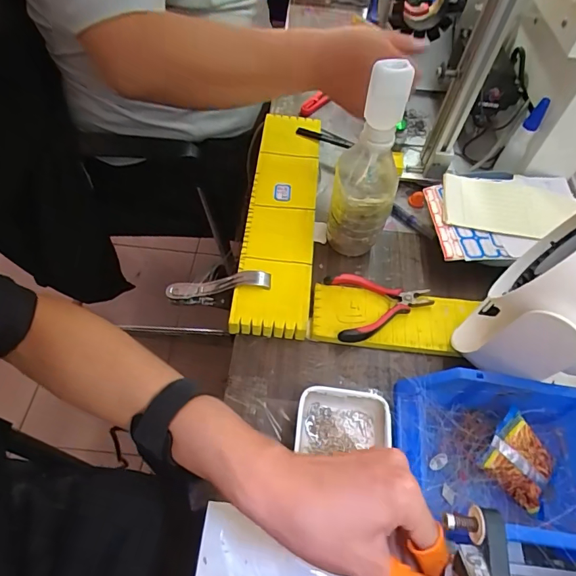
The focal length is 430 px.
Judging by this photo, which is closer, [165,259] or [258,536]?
[258,536]

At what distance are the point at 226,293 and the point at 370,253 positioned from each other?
0.183 metres

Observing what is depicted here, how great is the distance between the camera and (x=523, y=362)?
13.99 inches

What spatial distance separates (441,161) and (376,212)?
0.542 feet

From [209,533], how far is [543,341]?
30.6cm

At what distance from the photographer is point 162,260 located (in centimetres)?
142.7

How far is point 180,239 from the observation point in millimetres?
1358

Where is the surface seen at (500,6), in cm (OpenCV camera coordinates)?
(19.0, -25.2, 38.1)

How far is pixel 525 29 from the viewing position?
56.1 cm

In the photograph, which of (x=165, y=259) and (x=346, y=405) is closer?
(x=346, y=405)

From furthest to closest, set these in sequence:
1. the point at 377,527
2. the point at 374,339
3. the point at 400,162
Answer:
1. the point at 400,162
2. the point at 374,339
3. the point at 377,527

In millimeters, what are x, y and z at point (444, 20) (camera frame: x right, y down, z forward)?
(217, -373, 593)

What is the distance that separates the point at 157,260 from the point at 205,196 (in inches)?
28.72

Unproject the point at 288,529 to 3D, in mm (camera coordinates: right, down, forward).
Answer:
(0, 143, 253)

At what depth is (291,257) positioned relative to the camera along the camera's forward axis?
48.0cm

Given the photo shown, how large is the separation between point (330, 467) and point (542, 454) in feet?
0.705

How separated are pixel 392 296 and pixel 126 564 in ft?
1.215

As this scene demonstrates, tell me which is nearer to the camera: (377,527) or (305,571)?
(377,527)

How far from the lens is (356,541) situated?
245 mm

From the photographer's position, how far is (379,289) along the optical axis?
18.52 inches

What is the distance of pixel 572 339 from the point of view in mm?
312

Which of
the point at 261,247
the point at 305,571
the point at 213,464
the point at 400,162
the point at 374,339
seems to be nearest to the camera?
the point at 213,464

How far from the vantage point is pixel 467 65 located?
454mm
